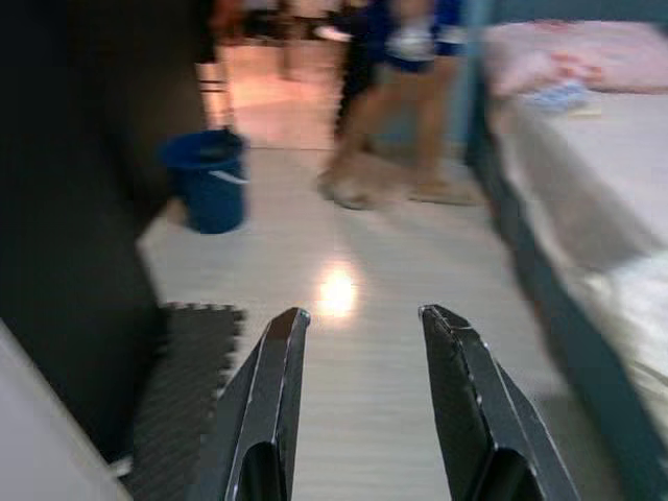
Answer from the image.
**From this vantage point, how far off is pixel <257, 355> (mm)? Roughly is fine. Number only.**
85

**From this vantage point, how far off is pixel <436, 342> (mm)? Roughly is fine. Number only.**
96

**From this vantage point, how far off is pixel <133, 432> (mm)? Roughly is fine. Number only.**
919

**From this vantage point, how far off is pixel <611, 267> (mm)? Roughly is fine. Number only.**
859

**From this vantage point, how far off is pixel <459, 376> (mm)? Roughly is fine. Number only.**
82

**From this vantage point, how far off is pixel <153, 479> (mm)? Roughly is fine. Number only.**
857

**Please tell me the depth of pixel <571, 219> as seen from the camera. Report lengths in mm. Roughly is fine. Number only.**
1006

**how far is pixel <153, 479> from pixel <571, 219> in real life
Report lengths in mm. Roughly is fine. Number only.**
1069

